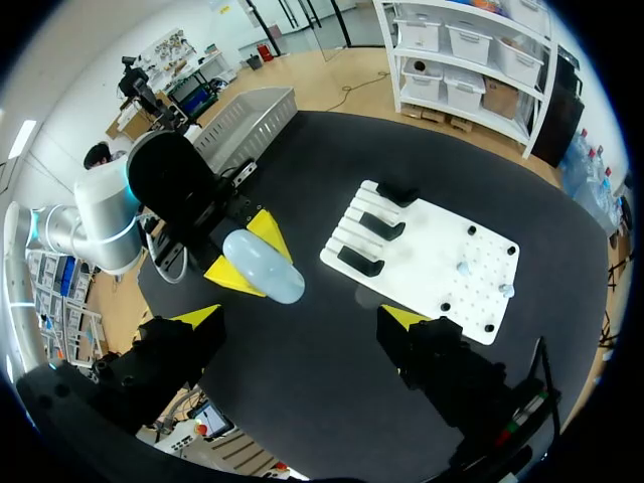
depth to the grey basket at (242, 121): 60.3 cm
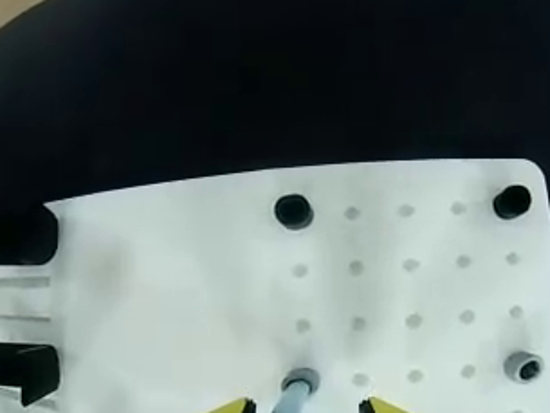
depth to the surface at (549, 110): 13.3 cm
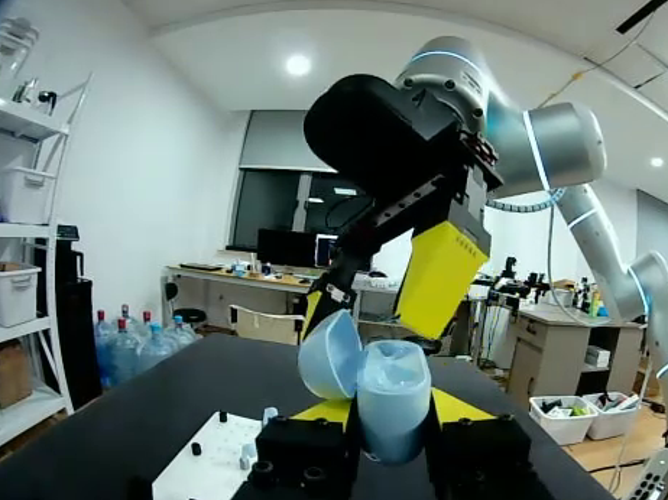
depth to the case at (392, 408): 9.7 cm
